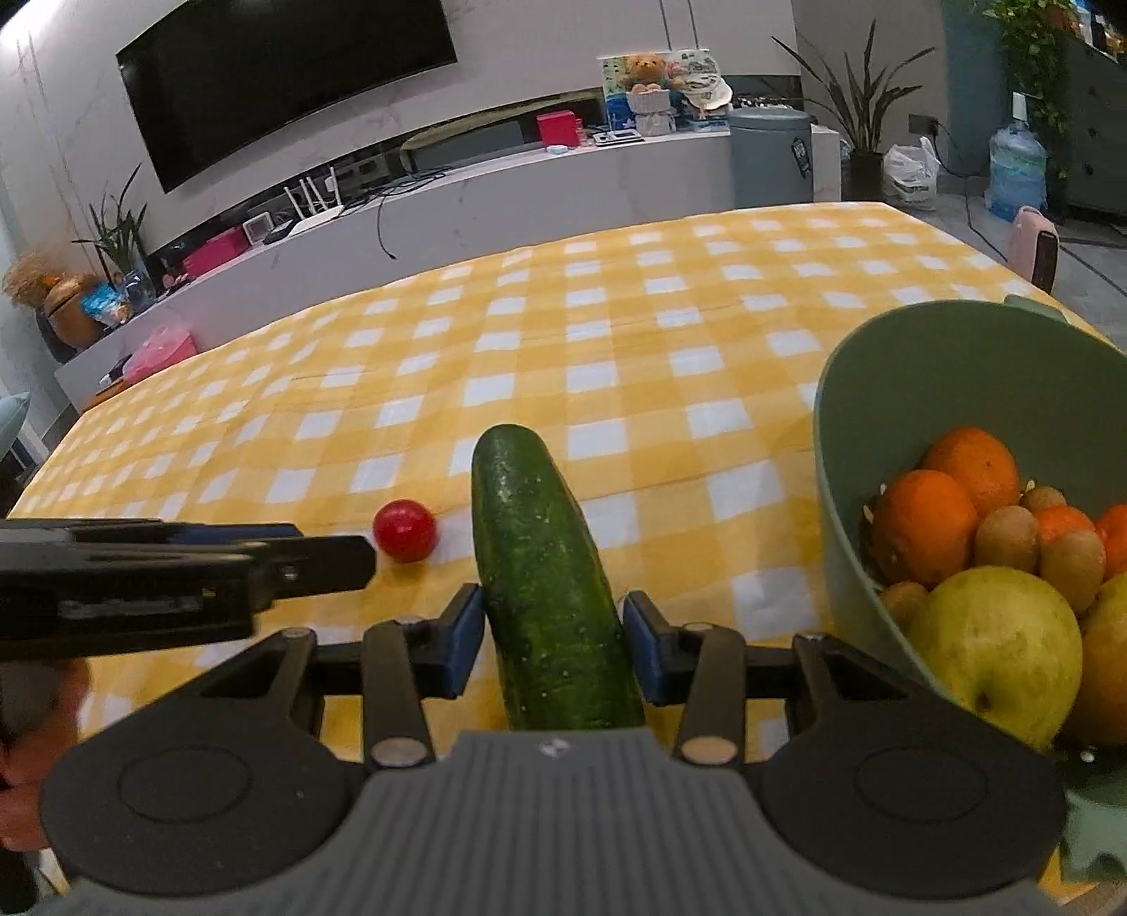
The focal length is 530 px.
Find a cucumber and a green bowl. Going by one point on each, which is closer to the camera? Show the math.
Cucumber: at (565, 669), depth ~ 11.9 cm
Green bowl: at (925, 370), depth ~ 17.2 cm
Depths: 11.9 < 17.2
Closer to the camera: cucumber
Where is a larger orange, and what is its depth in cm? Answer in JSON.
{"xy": [925, 520], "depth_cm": 14.7}
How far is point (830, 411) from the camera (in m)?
0.15
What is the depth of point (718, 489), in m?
0.22
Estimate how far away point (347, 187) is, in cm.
160.0
